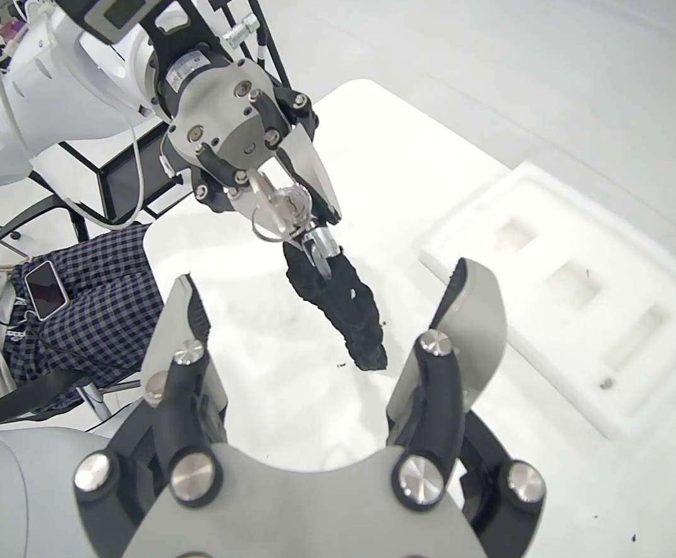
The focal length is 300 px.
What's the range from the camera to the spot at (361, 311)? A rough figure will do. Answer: It's roughly 19 cm from the lens.
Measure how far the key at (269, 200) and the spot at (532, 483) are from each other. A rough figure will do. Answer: Best guess: 15 cm.
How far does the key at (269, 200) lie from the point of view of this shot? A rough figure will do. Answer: The depth is 15 cm.
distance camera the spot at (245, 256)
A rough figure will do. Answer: That's 53 cm.
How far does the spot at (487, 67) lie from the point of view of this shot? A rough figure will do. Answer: Maybe 136 cm.
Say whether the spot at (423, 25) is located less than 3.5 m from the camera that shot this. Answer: Yes.
